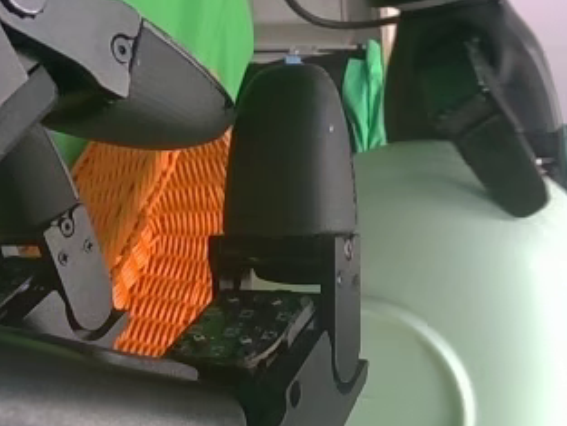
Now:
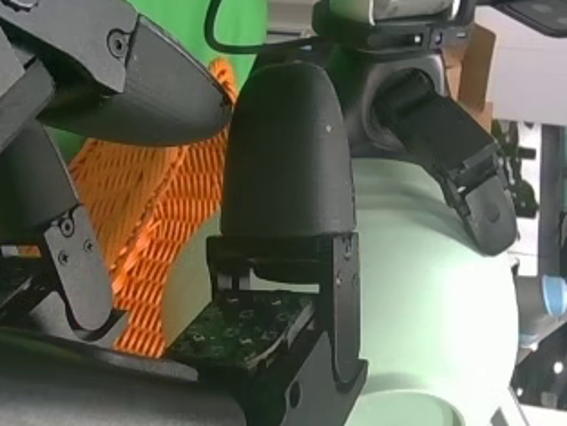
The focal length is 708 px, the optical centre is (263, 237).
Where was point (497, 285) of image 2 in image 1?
moved
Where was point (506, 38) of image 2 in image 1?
hidden
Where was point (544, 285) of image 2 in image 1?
hidden
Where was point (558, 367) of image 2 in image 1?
out of view
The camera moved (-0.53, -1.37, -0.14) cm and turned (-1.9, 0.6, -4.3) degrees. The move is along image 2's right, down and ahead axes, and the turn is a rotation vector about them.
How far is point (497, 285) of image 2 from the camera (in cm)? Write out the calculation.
Same point in image 1: it moved, so can't triangulate
Depth by eye ≈ 35.9 cm
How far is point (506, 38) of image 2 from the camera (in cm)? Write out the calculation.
Same point in image 1: hidden, so can't triangulate
Depth by eye ≈ 272.5 cm
